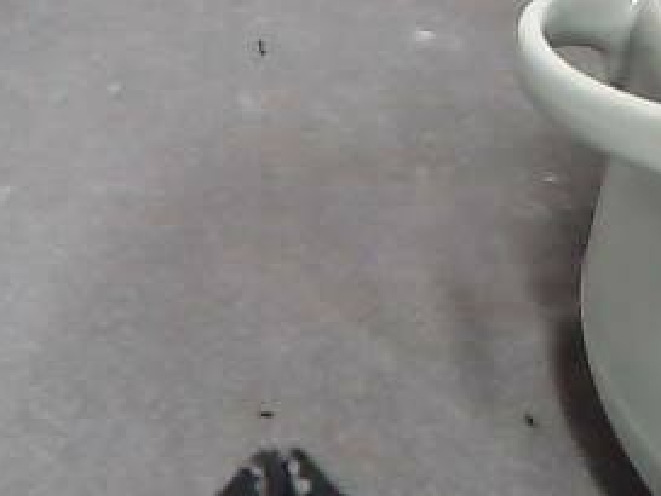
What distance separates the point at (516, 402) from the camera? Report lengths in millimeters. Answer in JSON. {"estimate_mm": 310}
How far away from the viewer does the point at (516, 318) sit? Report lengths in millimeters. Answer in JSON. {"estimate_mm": 341}
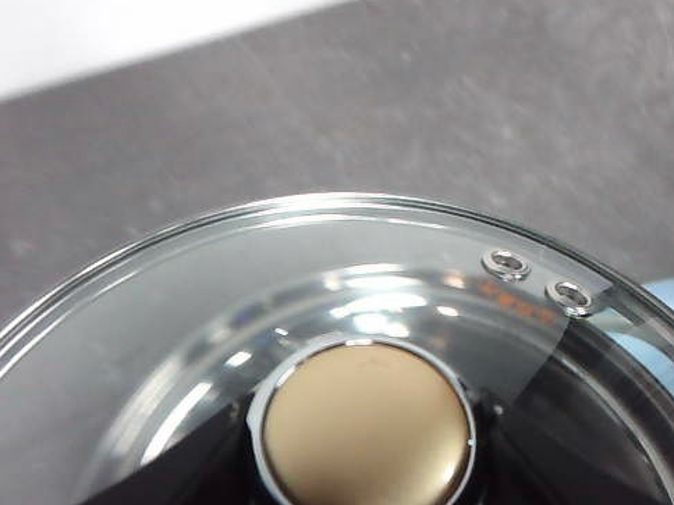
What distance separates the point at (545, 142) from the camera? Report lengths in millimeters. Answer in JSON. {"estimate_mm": 566}
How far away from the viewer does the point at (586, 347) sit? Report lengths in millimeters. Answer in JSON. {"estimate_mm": 160}
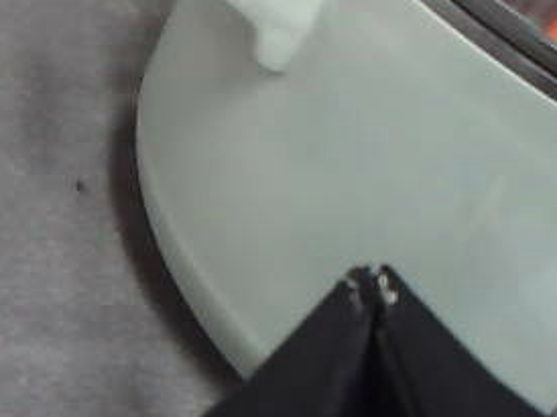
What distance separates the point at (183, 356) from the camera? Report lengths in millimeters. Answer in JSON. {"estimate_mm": 267}
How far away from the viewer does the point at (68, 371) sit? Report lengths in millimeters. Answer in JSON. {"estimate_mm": 251}
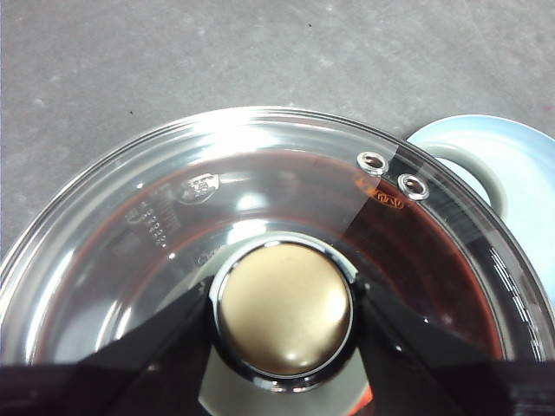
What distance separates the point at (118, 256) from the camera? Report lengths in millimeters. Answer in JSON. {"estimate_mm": 200}
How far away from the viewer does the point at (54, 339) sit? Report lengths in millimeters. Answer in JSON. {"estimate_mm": 174}
